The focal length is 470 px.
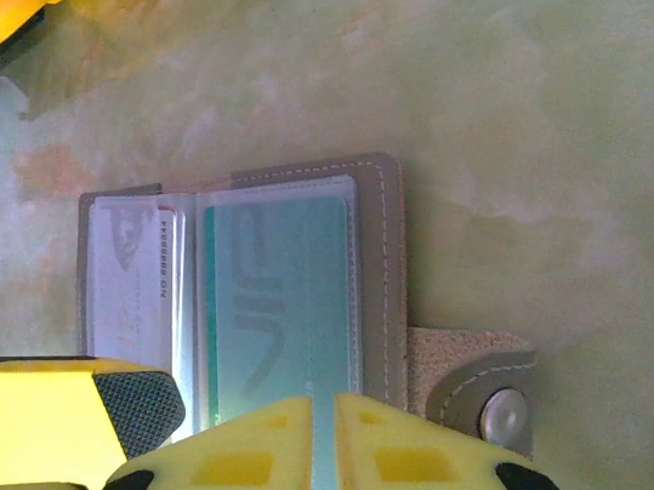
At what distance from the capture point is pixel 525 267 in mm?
97

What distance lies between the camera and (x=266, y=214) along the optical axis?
0.131 metres

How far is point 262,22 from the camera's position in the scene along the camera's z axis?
14.2 cm

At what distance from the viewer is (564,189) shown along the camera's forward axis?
92mm

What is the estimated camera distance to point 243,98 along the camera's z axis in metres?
0.148

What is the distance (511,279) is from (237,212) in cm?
7.7

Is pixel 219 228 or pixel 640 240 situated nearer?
pixel 640 240

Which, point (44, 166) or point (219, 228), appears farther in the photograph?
point (44, 166)

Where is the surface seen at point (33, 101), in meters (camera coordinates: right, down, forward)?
(-0.161, -0.079, 0.251)

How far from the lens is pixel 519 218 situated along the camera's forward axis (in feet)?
0.320

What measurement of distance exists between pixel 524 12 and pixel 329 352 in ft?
0.286

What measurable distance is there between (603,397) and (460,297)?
0.032m

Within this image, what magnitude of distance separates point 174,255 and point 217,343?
0.032 m

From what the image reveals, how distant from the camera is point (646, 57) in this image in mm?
84

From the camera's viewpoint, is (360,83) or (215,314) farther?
(215,314)

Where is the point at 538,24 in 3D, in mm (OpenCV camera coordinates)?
(43, -44, 94)

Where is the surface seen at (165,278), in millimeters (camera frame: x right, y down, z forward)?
(-53, 11, 153)

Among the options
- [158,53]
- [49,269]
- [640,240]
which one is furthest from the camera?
[49,269]

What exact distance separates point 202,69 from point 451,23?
0.091m

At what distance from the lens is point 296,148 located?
134 millimetres

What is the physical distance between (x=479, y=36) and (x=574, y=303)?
59 millimetres

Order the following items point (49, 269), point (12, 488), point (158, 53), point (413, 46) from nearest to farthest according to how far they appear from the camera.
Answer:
1. point (12, 488)
2. point (413, 46)
3. point (158, 53)
4. point (49, 269)

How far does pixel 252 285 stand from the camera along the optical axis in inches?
5.23
